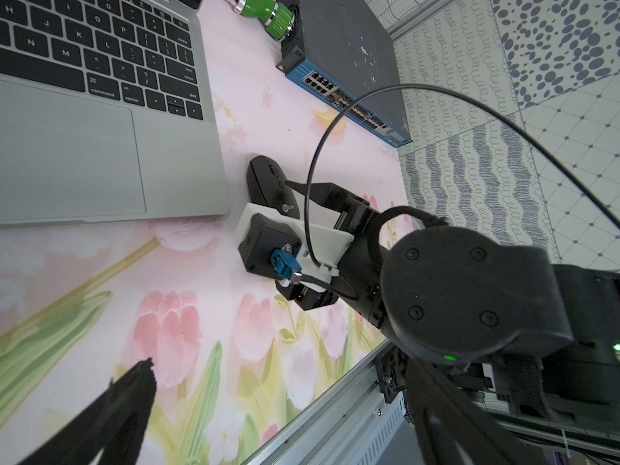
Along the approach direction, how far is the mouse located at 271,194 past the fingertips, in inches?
8.6
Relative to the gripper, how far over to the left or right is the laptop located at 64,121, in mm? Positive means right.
-155
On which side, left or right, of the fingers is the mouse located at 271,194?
left
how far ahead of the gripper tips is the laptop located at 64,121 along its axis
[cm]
13.6
